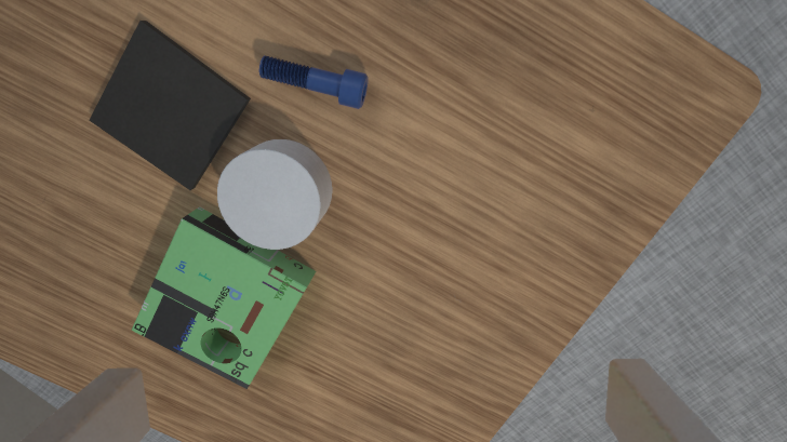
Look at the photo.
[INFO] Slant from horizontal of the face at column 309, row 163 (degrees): 90
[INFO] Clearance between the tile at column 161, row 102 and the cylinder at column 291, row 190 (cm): 1.2
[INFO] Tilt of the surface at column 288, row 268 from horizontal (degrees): 90
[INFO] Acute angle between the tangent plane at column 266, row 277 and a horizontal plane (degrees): 0
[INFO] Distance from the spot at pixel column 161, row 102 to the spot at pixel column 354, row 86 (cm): 9.2
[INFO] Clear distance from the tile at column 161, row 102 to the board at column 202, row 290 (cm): 1.0
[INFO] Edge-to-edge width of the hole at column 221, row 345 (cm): 2.1
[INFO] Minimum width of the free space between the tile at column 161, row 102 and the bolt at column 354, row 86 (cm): 1.4
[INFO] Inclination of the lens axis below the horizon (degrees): 69
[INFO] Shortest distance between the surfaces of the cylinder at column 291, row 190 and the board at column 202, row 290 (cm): 0.9
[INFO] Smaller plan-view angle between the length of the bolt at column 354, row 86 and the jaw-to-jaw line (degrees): 14
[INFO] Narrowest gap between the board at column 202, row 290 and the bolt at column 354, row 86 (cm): 7.5
